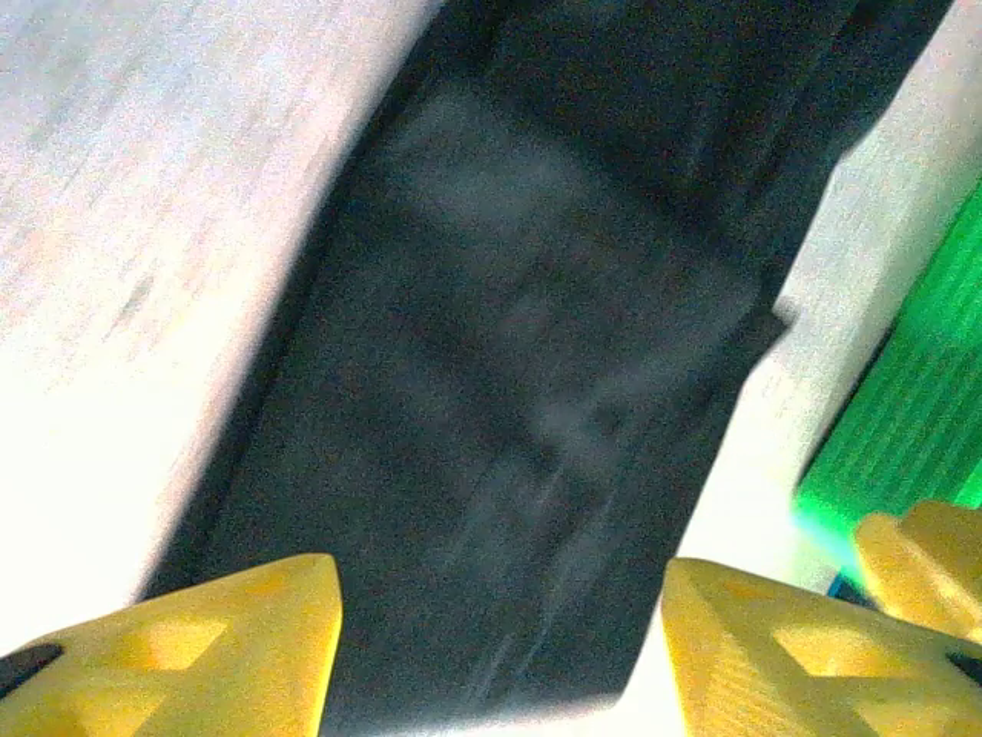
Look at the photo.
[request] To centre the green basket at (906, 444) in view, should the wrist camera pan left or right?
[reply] right
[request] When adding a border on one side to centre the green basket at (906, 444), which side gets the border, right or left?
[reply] right
